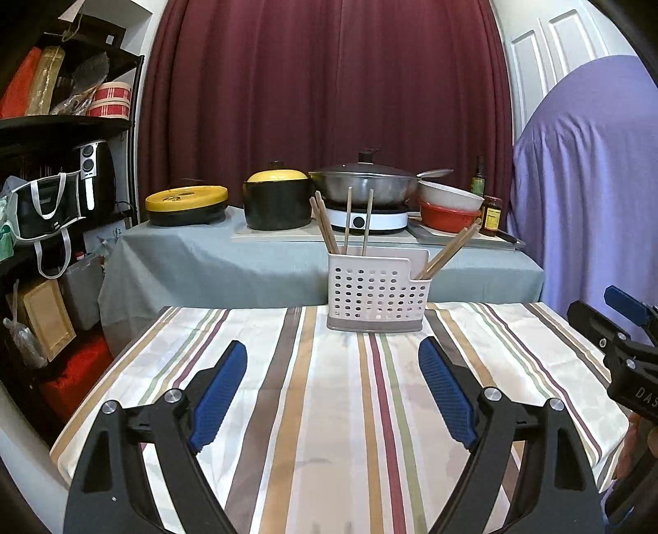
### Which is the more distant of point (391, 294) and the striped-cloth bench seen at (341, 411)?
Point (391, 294)

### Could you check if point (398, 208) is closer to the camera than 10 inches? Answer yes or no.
No

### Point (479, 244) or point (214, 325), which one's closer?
Point (214, 325)

